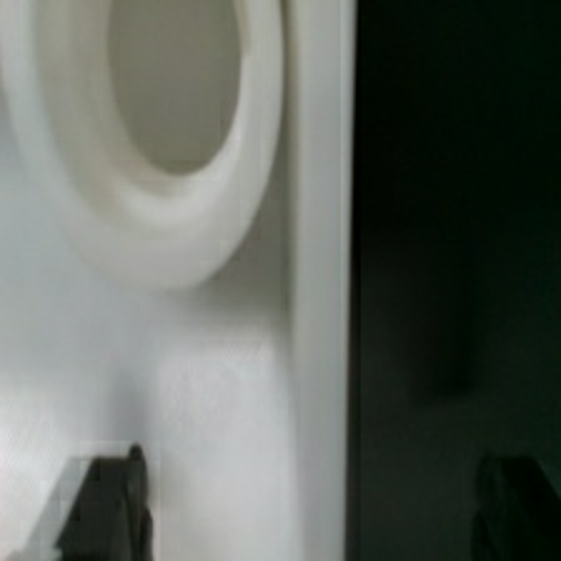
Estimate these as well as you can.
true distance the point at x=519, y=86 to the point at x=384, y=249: 3.3 centimeters
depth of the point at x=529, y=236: 8.9 centimeters
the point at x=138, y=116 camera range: 7.5 centimeters
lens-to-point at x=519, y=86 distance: 8.2 centimeters
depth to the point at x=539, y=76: 8.2 centimeters
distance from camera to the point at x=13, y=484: 8.7 centimeters
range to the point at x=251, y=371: 8.7 centimeters
